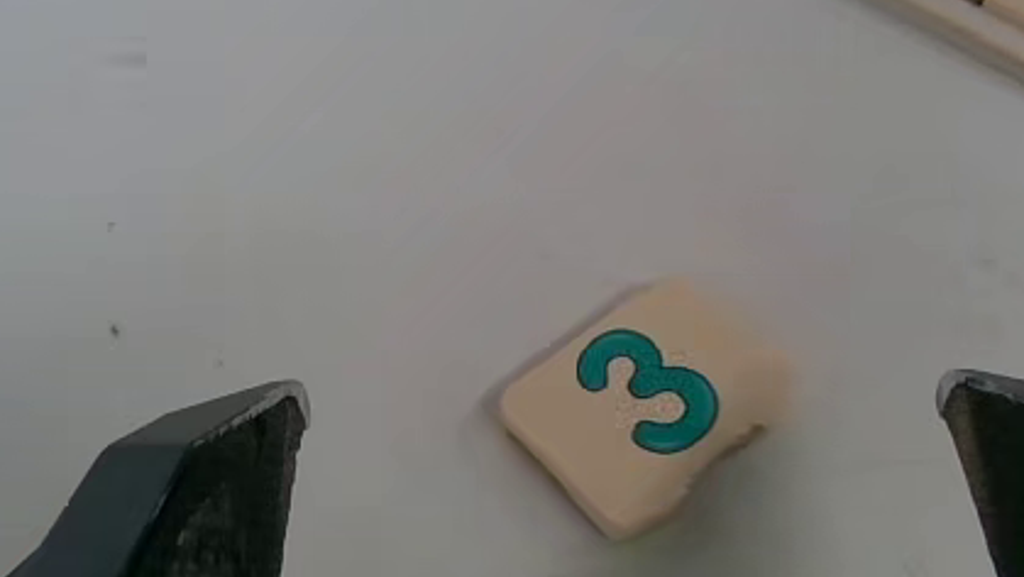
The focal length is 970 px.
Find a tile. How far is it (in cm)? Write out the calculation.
Pixel: (641, 402)
Opposite edges: (583, 326), (709, 466)
Size in the image = sqrt((709 - 583)^2 + (466 - 326)^2) = 188 px
Physical size ≈ 2.6 cm
Depth = focal length * physical size / size in the image = 970 * 2.6 / 188 = 13.4 cm
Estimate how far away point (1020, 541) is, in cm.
8.8
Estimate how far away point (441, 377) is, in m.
0.133
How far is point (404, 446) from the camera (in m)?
0.126
